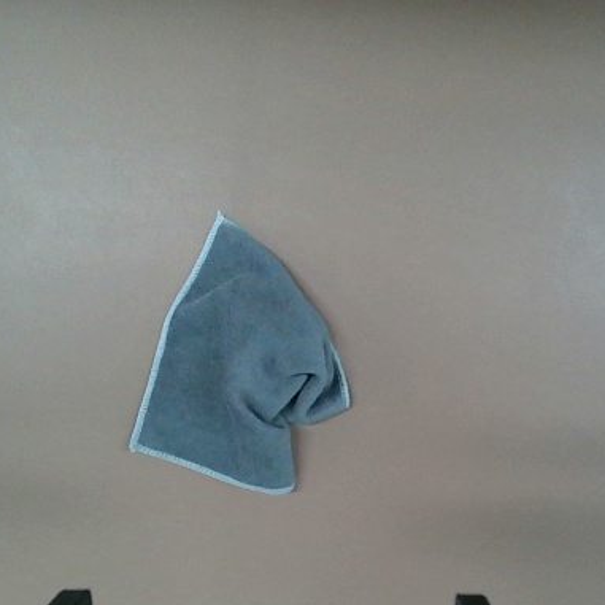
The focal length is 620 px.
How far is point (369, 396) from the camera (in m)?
0.562
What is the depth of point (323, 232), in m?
0.541
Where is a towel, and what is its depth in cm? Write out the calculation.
Position in the image: (246, 369)
Edges: (219, 478), (287, 272)
Apparent size = sqrt((287 - 219)^2 + (478 - 272)^2) = 217 px
Real size: about 19.9 cm
Distance from the camera = focal length * real size / apparent size = 620 * 19.9 / 217 = 56.9 cm
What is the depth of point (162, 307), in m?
0.555
